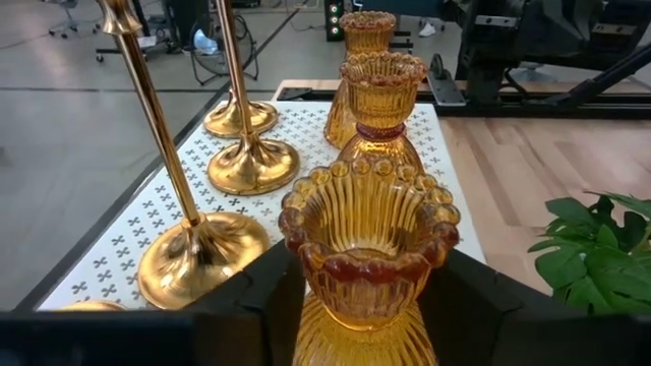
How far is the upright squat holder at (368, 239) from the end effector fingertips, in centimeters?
0.6 cm
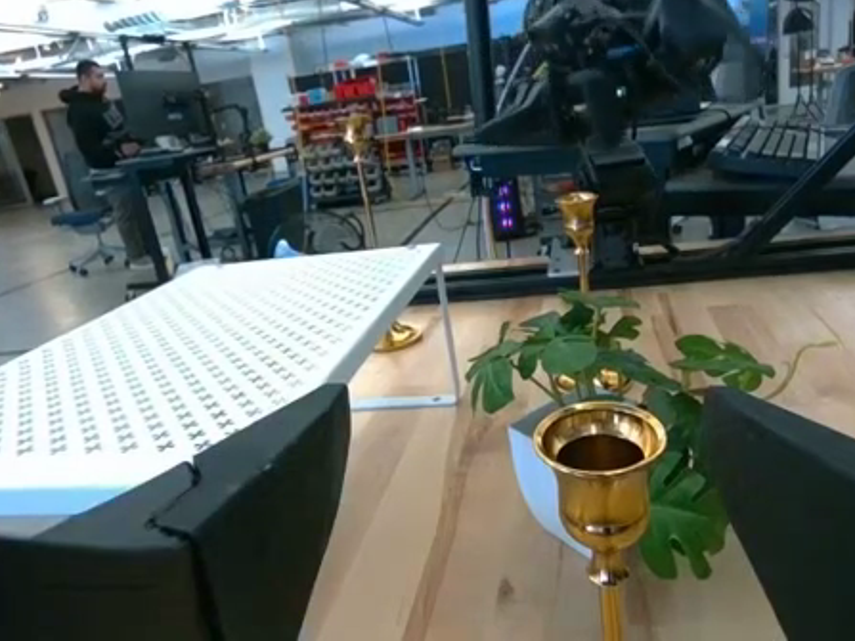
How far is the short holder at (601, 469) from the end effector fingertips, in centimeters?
6.0 cm
